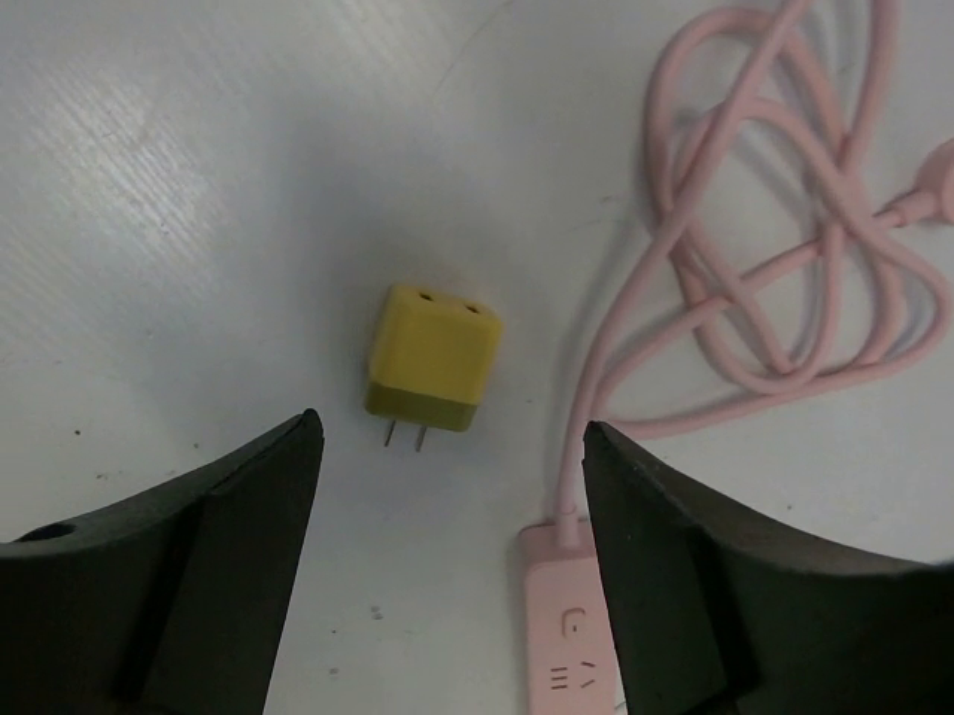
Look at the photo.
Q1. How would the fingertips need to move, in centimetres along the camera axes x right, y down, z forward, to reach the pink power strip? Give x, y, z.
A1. (5.2, 12.4, 12.8)

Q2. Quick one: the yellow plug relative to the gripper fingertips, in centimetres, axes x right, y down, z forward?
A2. (-0.7, -2.5, 5.1)

